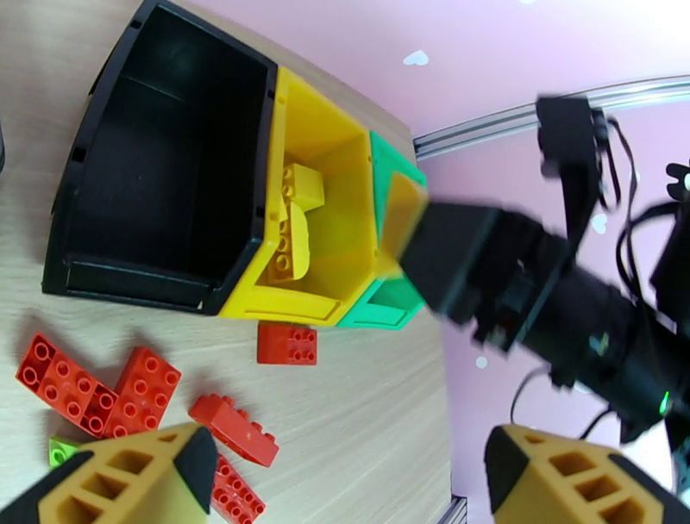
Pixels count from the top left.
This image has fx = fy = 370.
<question>Is pixel (402,410) in excess of 0.2 m from the lens? Return a boolean.</question>
<answer>True</answer>
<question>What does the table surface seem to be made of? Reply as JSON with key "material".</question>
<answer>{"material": "wood"}</answer>
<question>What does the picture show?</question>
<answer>A robot arm and gripper fingers are seen around a wood-look table with black, yellow and green bins and scattered toy bricks, beside a pink wall.</answer>
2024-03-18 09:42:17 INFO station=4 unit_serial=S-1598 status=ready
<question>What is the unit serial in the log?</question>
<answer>The unit serial is S-1598.</answer>
<question>I'm trying to tell which is farther from the camera, the black bin at (129,276) or pixel (540,250).</question>
<answer>The black bin at (129,276)</answer>
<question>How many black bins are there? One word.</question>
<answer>One</answer>
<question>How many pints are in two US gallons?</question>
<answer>There are 16 US pints in two US gallons.</answer>
